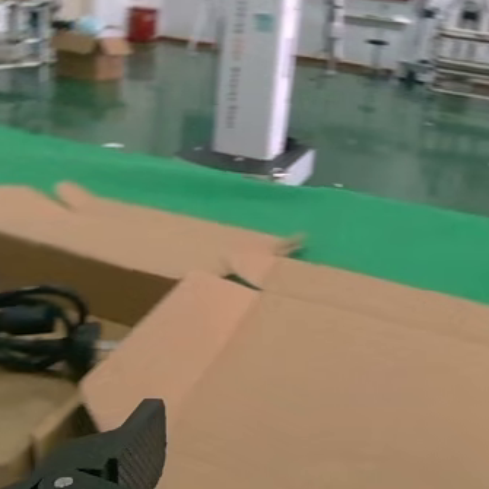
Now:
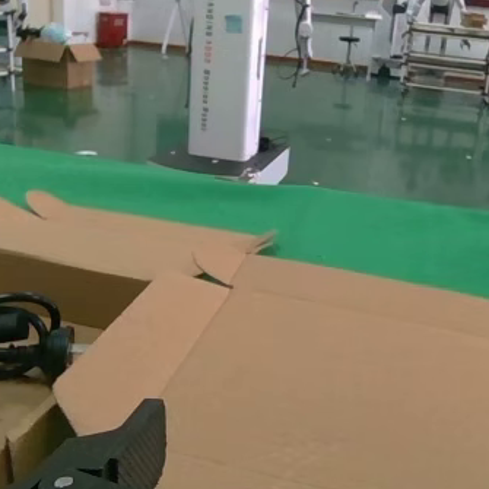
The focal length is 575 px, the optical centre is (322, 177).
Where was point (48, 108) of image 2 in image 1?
[77, 99]
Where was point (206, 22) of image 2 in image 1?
[236, 20]
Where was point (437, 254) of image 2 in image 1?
[466, 265]
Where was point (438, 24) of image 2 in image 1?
[468, 30]
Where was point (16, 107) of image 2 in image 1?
[47, 97]
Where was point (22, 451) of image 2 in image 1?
[46, 450]
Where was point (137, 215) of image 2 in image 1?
[165, 211]
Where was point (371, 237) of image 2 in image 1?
[399, 244]
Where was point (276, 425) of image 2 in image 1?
[305, 437]
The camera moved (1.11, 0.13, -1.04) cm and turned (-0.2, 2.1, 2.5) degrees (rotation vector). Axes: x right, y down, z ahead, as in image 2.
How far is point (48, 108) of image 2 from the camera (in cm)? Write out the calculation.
Match in image 1: (77, 99)
Lens distortion: small
Without the rotation = (77, 99) rotated by (0.2, -2.1, -2.5) degrees = (48, 107)
Parallax in y = 107 - 108 = -1 px, too small to triangulate
Depth by eye ≈ 426.5 cm
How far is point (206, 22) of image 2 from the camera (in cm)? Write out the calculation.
Match in image 1: (236, 20)
Lens distortion: small
Without the rotation = (236, 20) rotated by (0.2, -2.1, -2.5) degrees = (207, 21)
Parallax in x = 207 - 206 = 1 px, too small to triangulate
Depth by eye ≈ 247.0 cm
